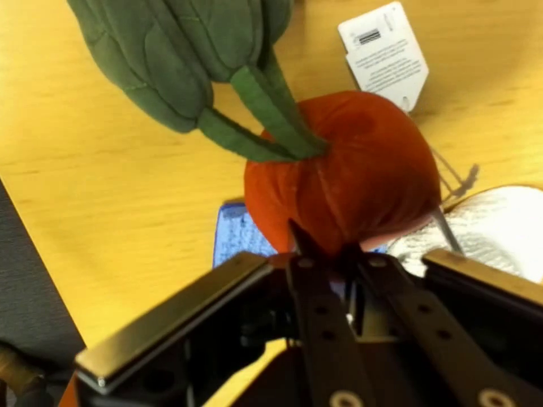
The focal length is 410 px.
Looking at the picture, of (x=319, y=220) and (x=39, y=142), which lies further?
(x=39, y=142)

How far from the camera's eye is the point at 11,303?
4.202ft

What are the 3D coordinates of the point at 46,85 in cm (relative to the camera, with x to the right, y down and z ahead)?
(-11.0, -5.8, 19.8)

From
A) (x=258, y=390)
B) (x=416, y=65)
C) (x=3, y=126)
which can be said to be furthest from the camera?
(x=416, y=65)

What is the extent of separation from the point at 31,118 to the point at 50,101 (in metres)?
0.014

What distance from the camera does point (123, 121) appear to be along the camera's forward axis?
21.6 cm

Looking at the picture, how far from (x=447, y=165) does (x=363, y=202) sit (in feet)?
0.526

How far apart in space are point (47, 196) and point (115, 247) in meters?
0.053

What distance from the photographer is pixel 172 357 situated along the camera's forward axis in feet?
0.301

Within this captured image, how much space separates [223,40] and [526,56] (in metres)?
0.203

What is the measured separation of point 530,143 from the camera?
28.6 centimetres

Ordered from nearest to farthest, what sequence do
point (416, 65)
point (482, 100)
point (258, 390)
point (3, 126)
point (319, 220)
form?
point (258, 390) < point (319, 220) < point (3, 126) < point (416, 65) < point (482, 100)

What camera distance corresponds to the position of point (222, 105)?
0.223m

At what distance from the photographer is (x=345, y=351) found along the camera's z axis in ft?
0.273

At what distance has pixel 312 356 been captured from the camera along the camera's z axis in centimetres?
8.2

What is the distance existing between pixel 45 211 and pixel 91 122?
0.065 m

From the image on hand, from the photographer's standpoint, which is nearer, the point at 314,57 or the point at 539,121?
the point at 314,57

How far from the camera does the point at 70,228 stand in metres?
0.247

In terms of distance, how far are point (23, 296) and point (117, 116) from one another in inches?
52.04

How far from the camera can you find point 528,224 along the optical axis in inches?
12.43

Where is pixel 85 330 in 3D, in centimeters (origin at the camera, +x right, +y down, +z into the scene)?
(-13.8, 9.5, 30.2)

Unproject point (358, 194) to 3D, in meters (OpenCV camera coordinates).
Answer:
(0.030, -0.003, 0.146)

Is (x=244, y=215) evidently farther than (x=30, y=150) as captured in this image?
Yes
